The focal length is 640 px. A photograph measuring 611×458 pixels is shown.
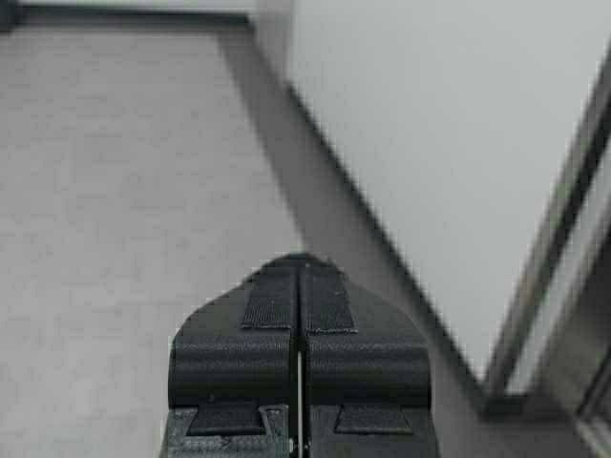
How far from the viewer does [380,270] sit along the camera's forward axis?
71.66 inches

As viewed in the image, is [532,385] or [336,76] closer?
[532,385]

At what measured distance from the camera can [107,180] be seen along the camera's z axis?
2.06 m

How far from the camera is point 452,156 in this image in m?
1.50

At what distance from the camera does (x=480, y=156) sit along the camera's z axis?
1390 millimetres

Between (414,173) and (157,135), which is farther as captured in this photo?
(157,135)

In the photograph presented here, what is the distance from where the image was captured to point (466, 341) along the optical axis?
148.6 cm

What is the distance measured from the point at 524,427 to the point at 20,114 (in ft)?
6.80

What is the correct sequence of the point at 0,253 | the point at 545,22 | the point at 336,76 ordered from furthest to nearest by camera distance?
the point at 336,76, the point at 0,253, the point at 545,22

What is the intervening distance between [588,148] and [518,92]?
232 millimetres

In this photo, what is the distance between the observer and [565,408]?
1.43 metres

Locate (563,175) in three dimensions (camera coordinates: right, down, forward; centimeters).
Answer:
(45.4, -12.9, 112.4)

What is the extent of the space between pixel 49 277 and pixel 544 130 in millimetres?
1223

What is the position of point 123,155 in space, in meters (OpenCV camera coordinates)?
(-0.641, -0.325, 2.221)

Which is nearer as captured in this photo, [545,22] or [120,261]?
[545,22]

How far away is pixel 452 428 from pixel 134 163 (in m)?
1.40

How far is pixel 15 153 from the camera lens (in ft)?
7.04

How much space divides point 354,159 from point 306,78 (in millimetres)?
666

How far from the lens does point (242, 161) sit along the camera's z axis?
2285 mm

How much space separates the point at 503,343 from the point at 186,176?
4.061 ft

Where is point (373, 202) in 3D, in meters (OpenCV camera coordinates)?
(0.207, -0.140, 1.976)

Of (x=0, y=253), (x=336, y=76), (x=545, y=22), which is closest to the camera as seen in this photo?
(x=545, y=22)

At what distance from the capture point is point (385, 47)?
184.4 cm
